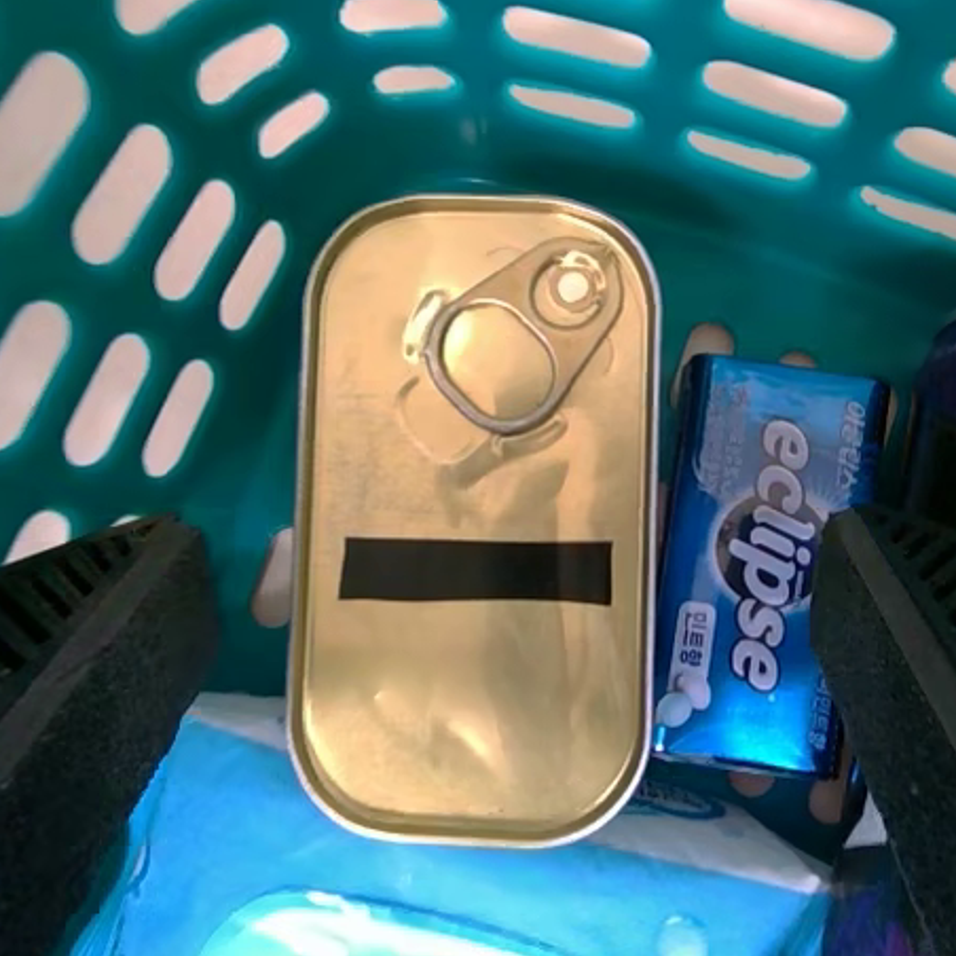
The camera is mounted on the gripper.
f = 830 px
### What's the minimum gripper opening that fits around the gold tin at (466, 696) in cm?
5.8 cm.

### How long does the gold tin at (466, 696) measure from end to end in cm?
10.2 cm.

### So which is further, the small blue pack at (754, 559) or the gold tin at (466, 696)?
The small blue pack.

